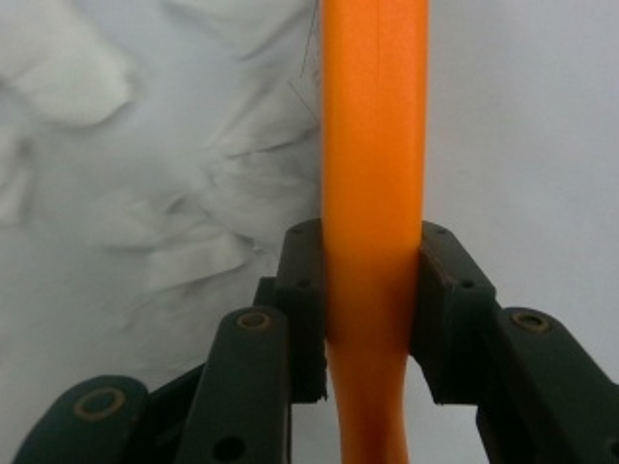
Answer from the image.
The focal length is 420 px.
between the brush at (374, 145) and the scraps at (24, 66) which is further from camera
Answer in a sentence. Of the brush at (374, 145) and the scraps at (24, 66), the more distant from the viewpoint is the scraps.
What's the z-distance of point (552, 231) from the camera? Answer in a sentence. Along the camera's viewing axis, point (552, 231) is 16.4 cm out.
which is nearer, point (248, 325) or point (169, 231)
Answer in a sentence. Between point (248, 325) and point (169, 231), the one closer to the camera is point (248, 325).
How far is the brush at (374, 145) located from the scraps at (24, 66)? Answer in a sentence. The straight-line distance between the brush at (374, 145) and the scraps at (24, 66) is 13.2 cm.
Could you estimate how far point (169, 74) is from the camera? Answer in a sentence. The camera depth at point (169, 74) is 15.9 cm.
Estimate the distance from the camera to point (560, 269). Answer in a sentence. From the viewpoint of this photo, point (560, 269) is 16.4 cm away.
